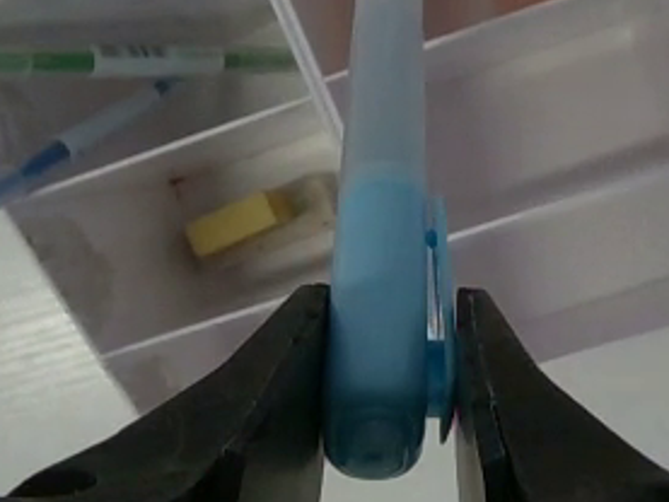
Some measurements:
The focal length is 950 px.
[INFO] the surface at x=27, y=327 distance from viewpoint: 39.7 centimeters
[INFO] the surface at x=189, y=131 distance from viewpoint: 33.6 centimeters
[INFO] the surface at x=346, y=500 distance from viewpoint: 37.7 centimeters
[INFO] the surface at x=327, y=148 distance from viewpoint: 35.3 centimeters
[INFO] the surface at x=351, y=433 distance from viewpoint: 13.0 centimeters
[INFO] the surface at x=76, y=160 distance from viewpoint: 28.4 centimeters
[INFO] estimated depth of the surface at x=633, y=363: 34.6 centimeters
